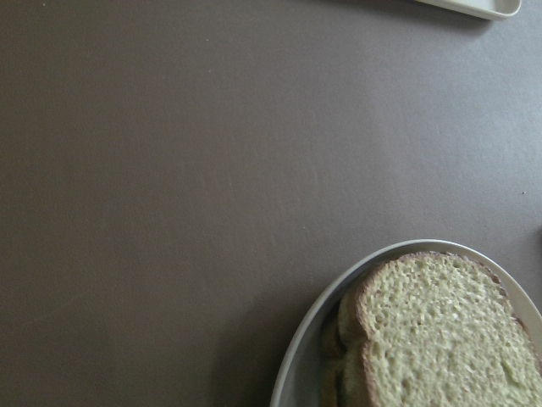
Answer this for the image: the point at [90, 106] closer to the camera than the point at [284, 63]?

Yep.

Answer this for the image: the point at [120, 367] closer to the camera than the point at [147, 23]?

Yep.

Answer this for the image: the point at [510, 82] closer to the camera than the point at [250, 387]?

Nope.

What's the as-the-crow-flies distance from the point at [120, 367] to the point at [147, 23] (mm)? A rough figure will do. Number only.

168

